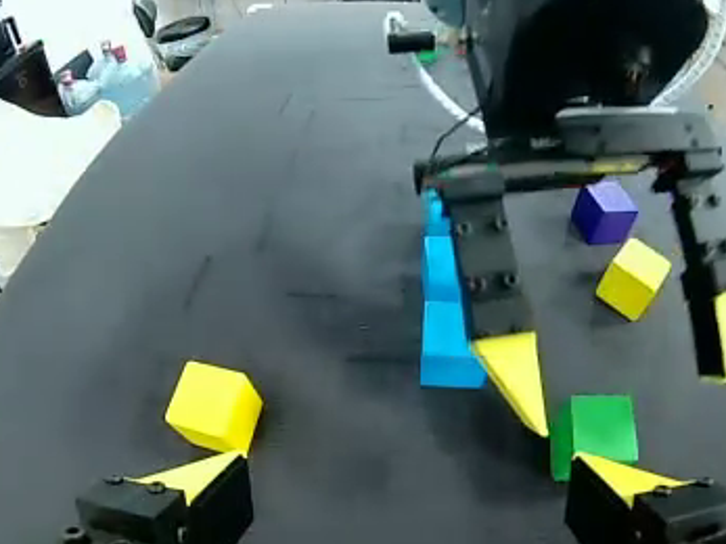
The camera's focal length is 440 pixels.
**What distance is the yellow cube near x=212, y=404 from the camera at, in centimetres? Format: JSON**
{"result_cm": 17.5}

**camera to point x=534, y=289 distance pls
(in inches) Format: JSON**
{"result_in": 9.5}

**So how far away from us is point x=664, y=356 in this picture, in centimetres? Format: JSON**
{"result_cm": 20.5}

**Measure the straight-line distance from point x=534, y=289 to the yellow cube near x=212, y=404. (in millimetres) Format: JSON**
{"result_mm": 183}

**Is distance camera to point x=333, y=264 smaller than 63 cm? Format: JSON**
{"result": true}

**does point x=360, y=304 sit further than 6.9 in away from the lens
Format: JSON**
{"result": true}

